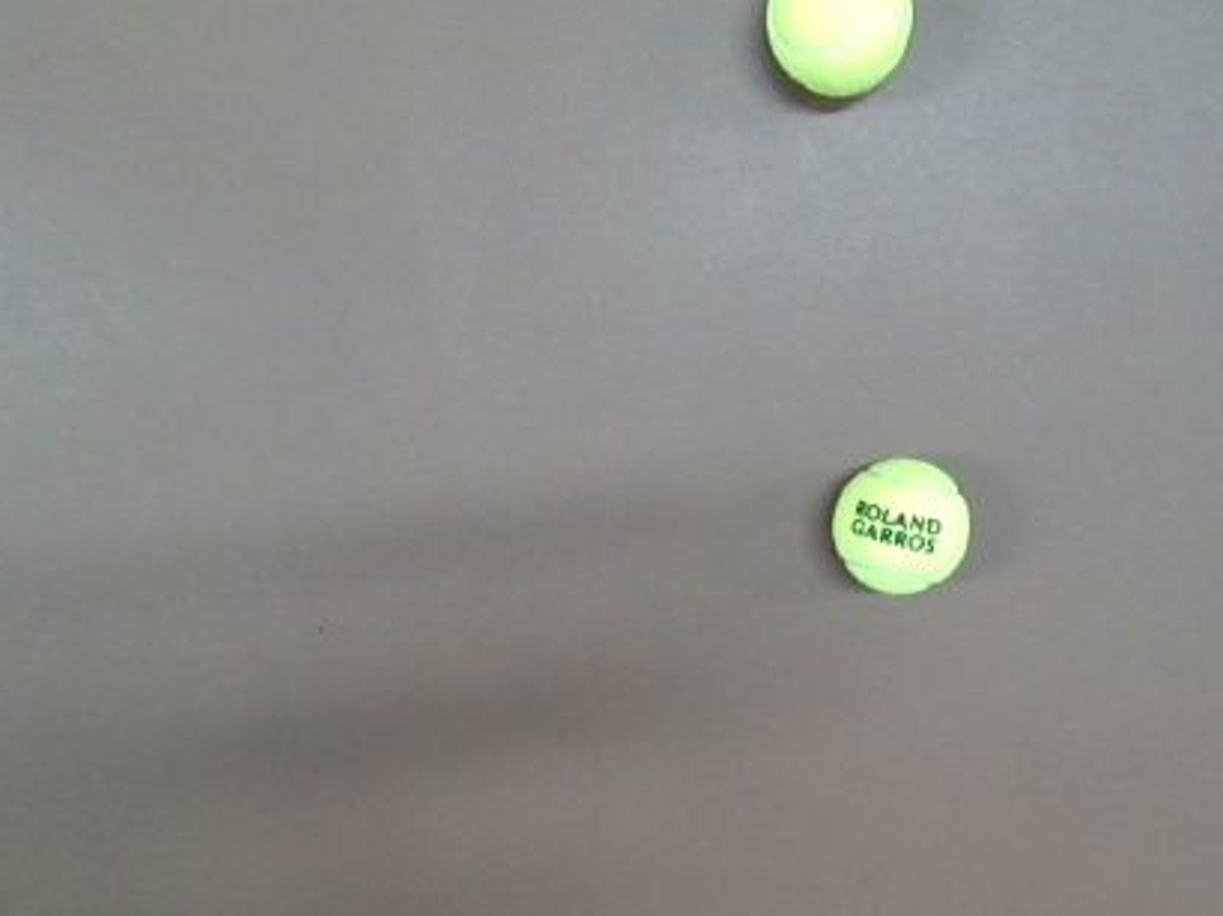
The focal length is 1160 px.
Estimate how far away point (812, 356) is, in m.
0.602
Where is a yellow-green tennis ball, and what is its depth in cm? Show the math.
Position in the image: (836, 1)
Edge pixels: (768, 16), (911, 16)
Apparent span = 911 - 768 = 143 px
Real span ≈ 6.5 cm
Depth = focal length × real span / apparent span = 1160 × 6.5 / 143 = 52.7 cm
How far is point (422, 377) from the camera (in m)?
0.607
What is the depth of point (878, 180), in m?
0.581
